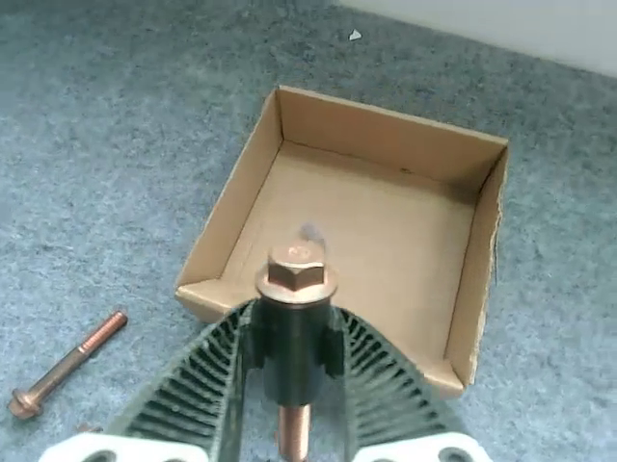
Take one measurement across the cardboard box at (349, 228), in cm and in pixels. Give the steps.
True span ≈ 15.7 cm
Opposite edges: (223, 189), (490, 272)
Apparent span = √((490 − 223)² + (272 − 189)²) = 280 px
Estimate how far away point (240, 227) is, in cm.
29.2
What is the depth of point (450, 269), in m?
0.283
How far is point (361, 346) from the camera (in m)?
0.103
